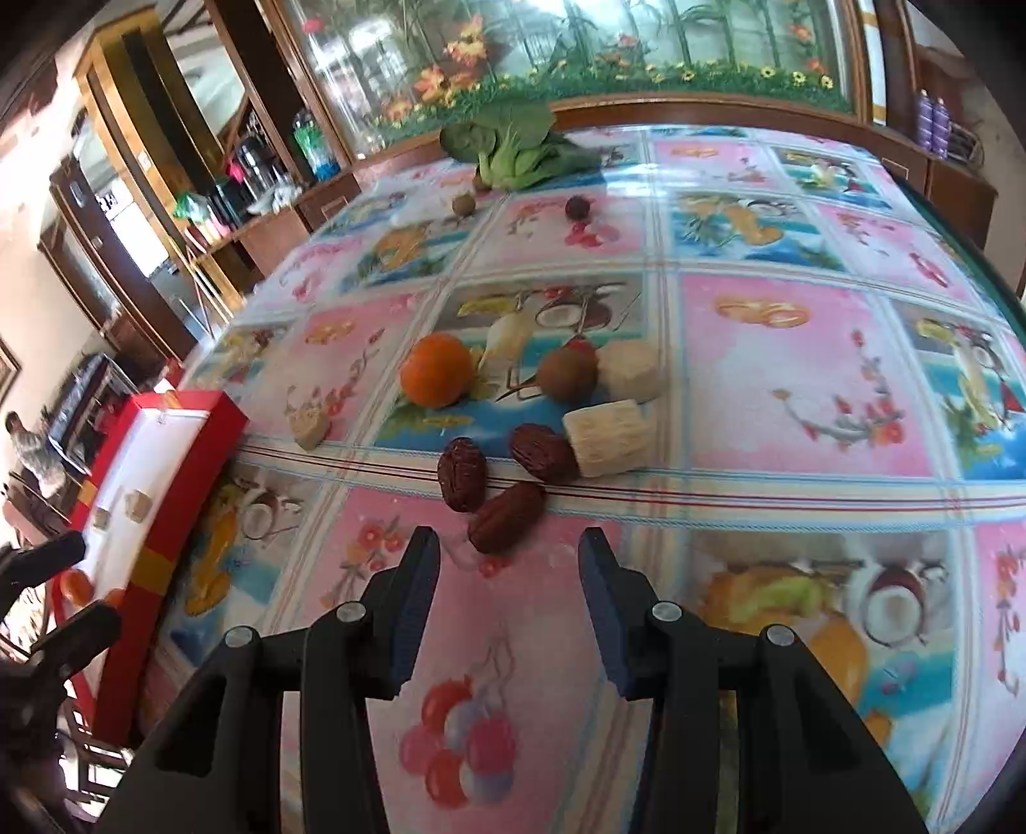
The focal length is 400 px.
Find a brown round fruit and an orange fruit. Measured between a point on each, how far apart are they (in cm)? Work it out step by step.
Brown round fruit: at (568, 374), depth ≈ 14.9 cm
Orange fruit: at (436, 372), depth ≈ 16.2 cm
Offset across the image ≈ 5.3 cm
Depth offset = 16.2 - 14.9 = 1.3 cm
Distance = √(offset across the image² + depth offset²) = √(5.3² + 1.3²) = 5.5 cm
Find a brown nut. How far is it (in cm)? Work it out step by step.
Position in the image: (511, 514)
Opposite edges: (474, 546), (541, 486)
Apparent size = √((541 - 474)² + (546 - 486)²) = 90 px
True size ≈ 3.0 cm
Distance from the camera = focal length · true size / apparent size = 400 · 3.0 / 90 = 13.3 cm
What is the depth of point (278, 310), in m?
0.327
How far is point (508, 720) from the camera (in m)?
0.096
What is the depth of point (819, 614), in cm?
8.5
